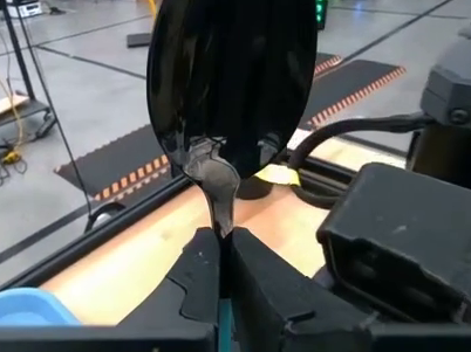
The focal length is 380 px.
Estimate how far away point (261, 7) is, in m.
0.107
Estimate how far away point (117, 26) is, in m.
5.358
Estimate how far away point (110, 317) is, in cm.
43.6
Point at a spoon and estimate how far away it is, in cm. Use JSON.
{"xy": [232, 56], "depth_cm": 11.1}
